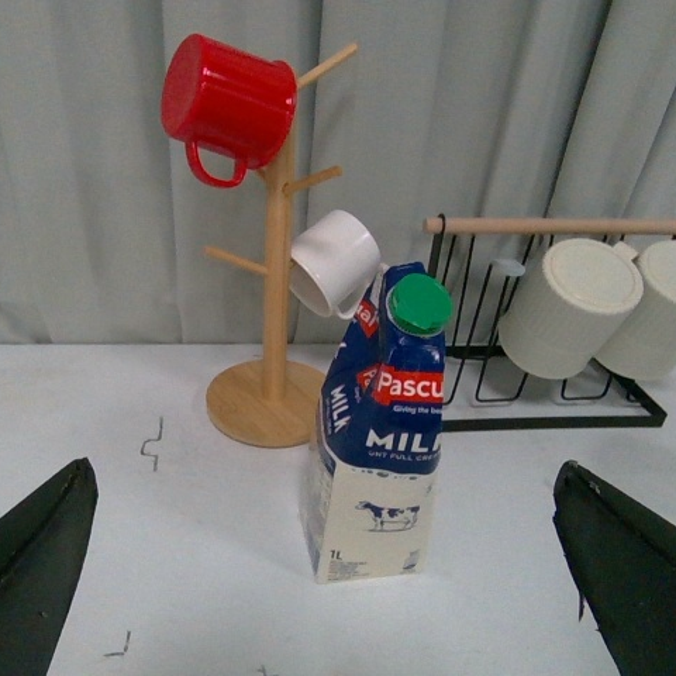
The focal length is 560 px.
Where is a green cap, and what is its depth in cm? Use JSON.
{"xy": [421, 309], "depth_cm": 27.5}
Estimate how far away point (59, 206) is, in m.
0.508
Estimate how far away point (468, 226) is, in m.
0.468
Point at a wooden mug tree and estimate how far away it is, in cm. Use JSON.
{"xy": [261, 400], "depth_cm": 52.0}
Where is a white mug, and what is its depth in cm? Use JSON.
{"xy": [337, 259], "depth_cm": 45.8}
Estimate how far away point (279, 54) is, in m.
0.447
